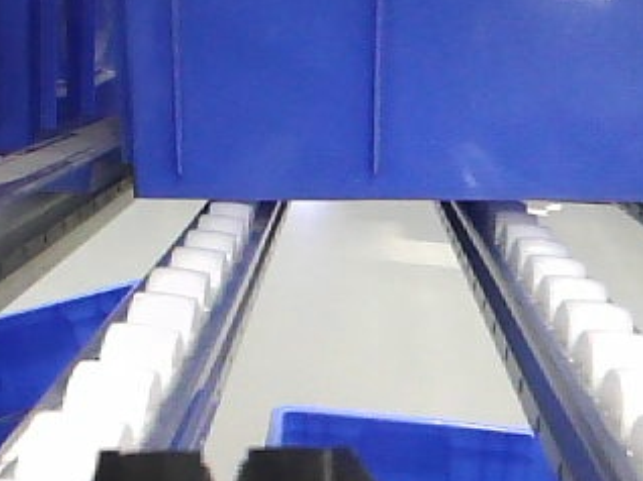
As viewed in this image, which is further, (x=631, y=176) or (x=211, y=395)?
(x=631, y=176)

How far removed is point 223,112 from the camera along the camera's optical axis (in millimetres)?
507

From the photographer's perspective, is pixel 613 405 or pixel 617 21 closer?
pixel 613 405

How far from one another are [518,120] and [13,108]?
0.313 m

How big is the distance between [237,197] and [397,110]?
92mm

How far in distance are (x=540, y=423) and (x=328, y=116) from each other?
0.700 feet

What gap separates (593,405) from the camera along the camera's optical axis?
1.009ft

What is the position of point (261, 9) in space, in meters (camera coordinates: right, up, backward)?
(-0.029, 0.113, -0.490)

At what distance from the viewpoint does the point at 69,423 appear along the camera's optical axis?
0.791 ft

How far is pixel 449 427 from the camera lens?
1171mm

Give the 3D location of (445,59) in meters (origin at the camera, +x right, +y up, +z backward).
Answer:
(0.059, 0.087, -0.496)

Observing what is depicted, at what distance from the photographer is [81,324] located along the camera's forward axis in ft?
3.870

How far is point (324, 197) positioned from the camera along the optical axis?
1.710 ft

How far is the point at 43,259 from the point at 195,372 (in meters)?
0.145

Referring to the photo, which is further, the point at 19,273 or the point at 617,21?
the point at 617,21

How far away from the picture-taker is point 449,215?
60.2cm

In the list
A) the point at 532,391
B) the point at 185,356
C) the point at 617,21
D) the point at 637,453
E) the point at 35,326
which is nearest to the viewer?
the point at 637,453

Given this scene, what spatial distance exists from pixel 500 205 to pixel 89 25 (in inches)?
13.21

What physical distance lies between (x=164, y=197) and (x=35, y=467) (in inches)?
12.18

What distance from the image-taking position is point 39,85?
2.060 feet

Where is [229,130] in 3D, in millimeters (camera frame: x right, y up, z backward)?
(-47, 56, -510)

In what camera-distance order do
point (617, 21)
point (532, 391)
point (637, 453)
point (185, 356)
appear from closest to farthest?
1. point (637, 453)
2. point (185, 356)
3. point (532, 391)
4. point (617, 21)

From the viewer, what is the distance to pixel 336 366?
1.832m
